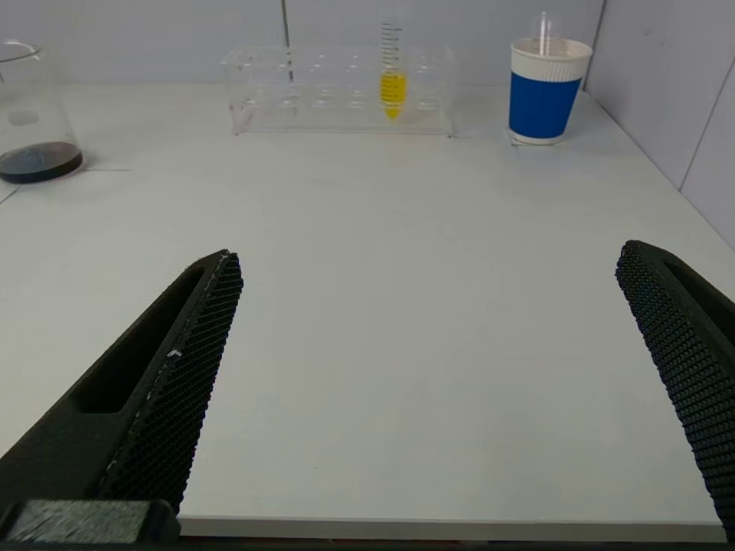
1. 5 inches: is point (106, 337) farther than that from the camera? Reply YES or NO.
YES.
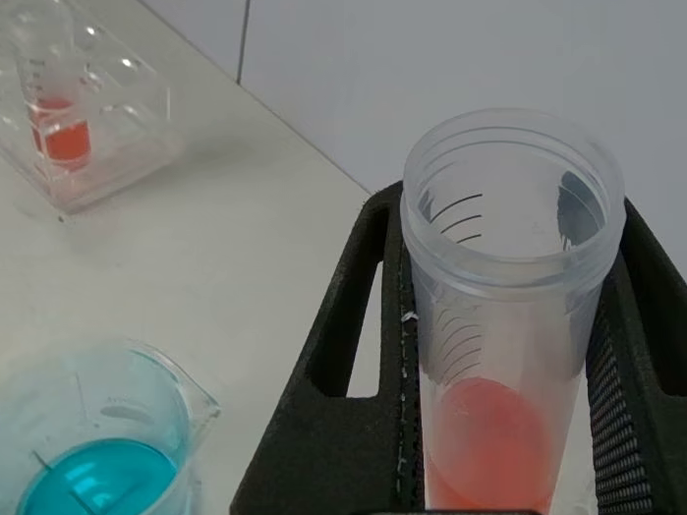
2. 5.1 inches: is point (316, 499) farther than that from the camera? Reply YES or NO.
NO.
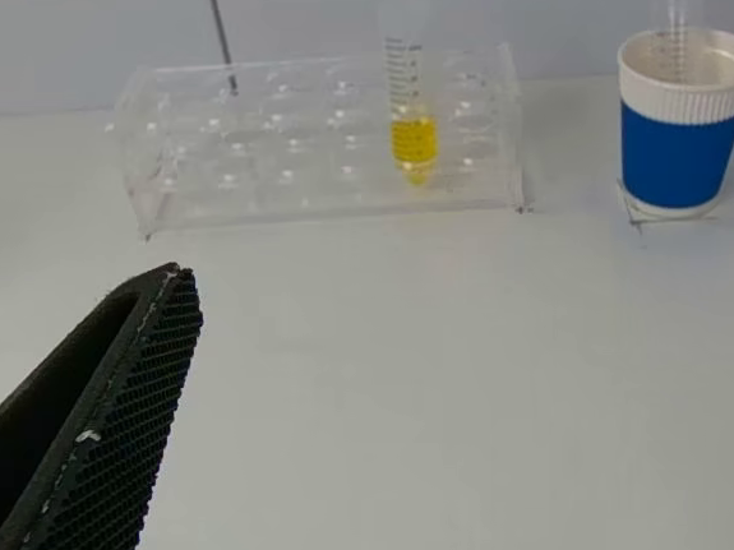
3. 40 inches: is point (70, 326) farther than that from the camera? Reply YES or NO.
NO.
